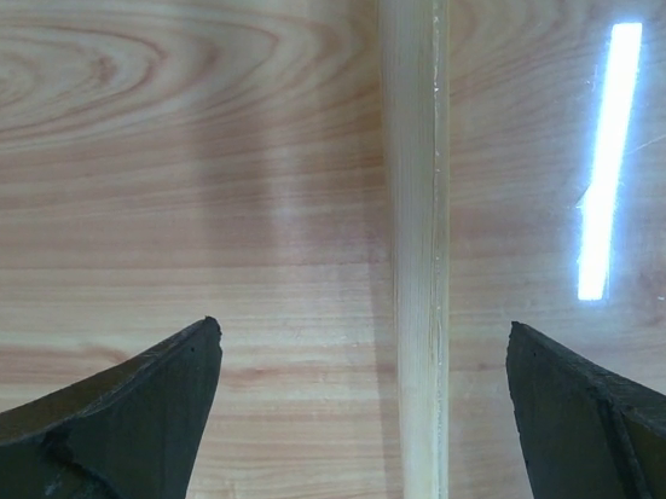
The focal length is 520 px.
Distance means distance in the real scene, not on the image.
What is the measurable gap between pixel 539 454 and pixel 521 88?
0.348ft

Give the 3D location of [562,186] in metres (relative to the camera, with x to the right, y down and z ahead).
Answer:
(0.076, -0.021, 0.170)

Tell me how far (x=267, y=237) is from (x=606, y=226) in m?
0.118

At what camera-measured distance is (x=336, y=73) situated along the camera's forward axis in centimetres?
16.3

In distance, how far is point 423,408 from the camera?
21.6cm

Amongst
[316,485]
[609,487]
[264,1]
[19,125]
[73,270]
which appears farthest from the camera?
[316,485]

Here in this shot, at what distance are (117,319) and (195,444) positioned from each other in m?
0.100

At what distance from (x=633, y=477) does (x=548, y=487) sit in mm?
39

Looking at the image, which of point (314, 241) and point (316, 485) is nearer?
point (314, 241)

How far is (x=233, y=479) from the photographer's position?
24.5 cm

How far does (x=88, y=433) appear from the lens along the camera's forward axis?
0.262 feet

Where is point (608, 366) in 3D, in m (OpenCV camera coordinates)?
(0.109, 0.046, 0.198)

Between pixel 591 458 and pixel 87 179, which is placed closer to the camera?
pixel 591 458

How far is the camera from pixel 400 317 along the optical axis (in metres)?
0.198

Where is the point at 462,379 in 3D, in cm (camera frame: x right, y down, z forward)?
(5.3, 5.3, 20.7)

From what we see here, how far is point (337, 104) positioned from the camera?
16.7 cm

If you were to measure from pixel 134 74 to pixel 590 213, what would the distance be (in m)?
0.155

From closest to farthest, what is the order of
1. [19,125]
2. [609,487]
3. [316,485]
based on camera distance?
1. [609,487]
2. [19,125]
3. [316,485]

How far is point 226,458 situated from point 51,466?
182mm

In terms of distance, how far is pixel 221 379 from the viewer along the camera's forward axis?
22.0 cm

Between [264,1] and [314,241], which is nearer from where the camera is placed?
[264,1]

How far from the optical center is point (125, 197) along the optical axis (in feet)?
0.618

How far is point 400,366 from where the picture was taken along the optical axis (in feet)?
0.681
